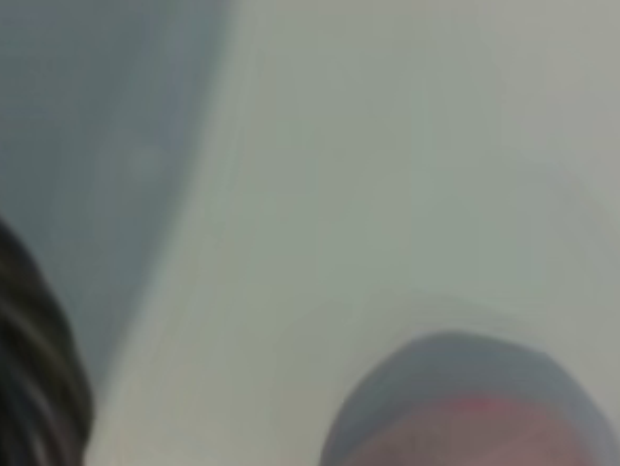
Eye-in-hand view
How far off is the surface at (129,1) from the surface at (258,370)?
3.4in

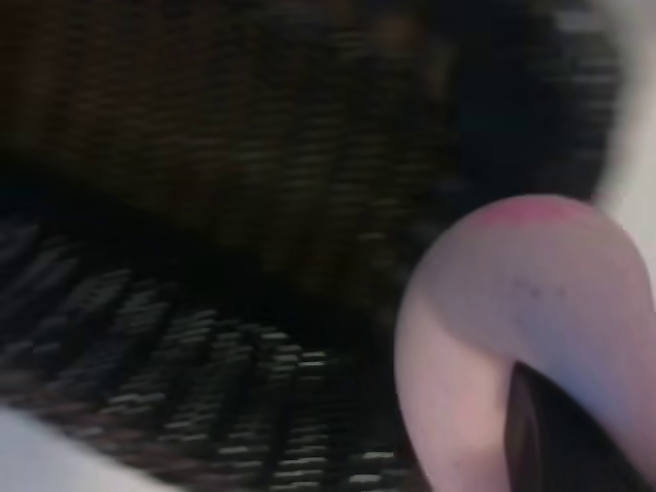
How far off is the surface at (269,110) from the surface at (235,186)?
1.5in

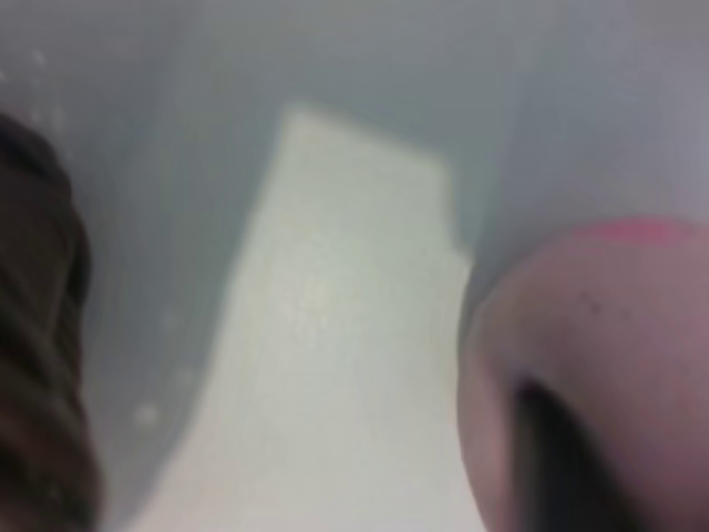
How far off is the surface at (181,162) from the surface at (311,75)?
1.1in

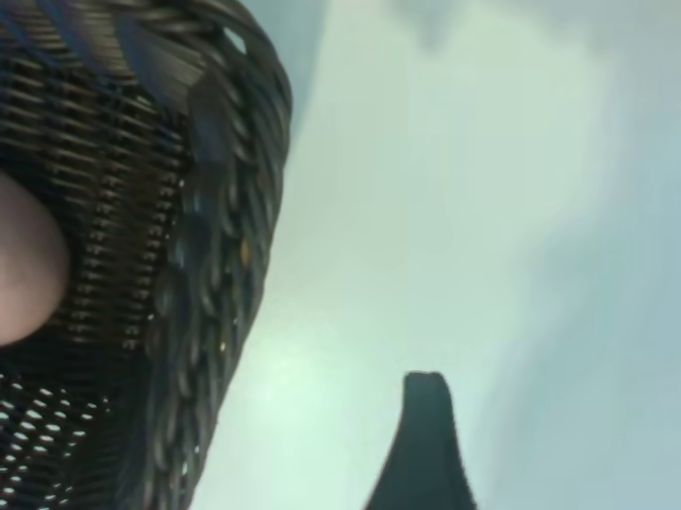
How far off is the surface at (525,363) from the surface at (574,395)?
1.0in

